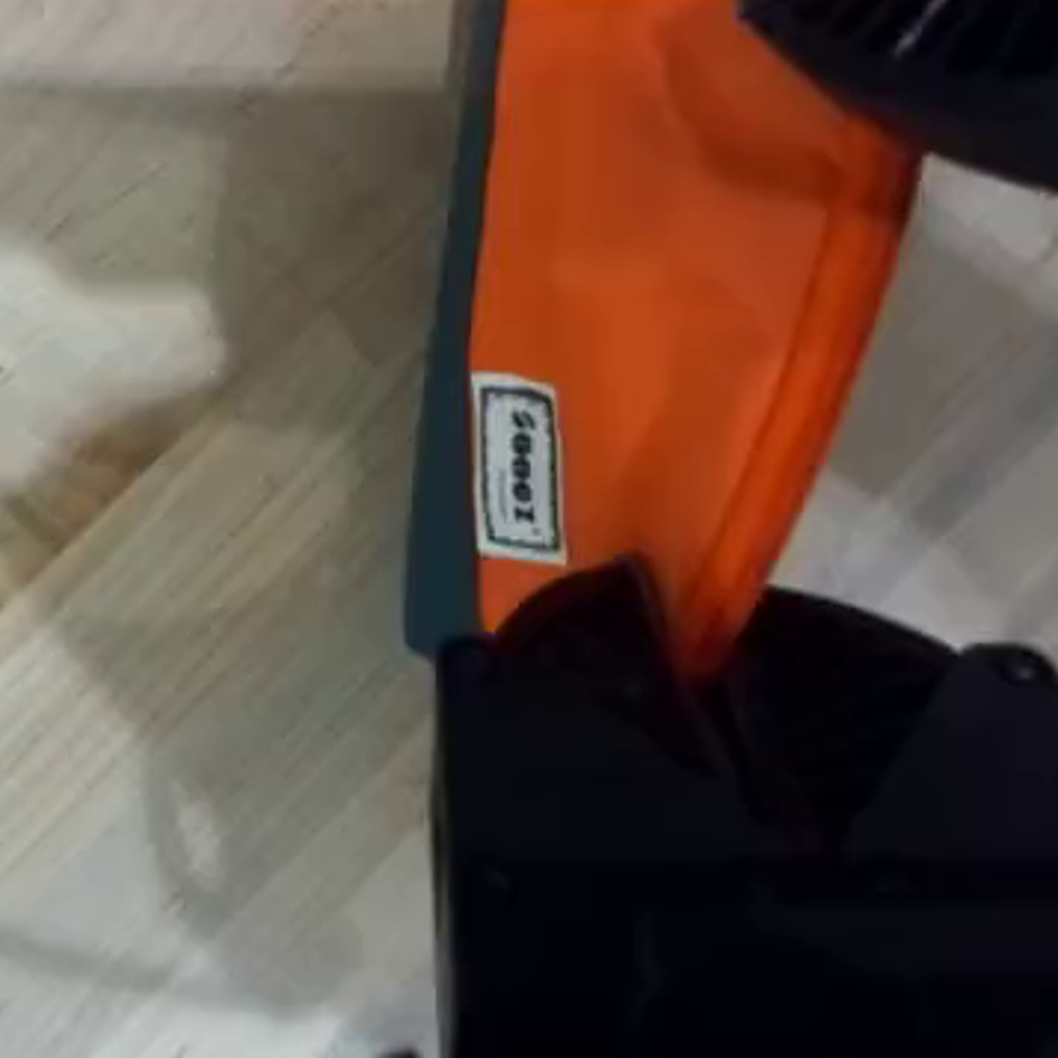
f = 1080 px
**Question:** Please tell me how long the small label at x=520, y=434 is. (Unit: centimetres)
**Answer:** Approx. 3.5 cm.

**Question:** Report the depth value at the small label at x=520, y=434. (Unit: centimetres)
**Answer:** Approx. 20.9 cm.

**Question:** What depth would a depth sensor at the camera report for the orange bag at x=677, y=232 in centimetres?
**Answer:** Approx. 17.7 cm.

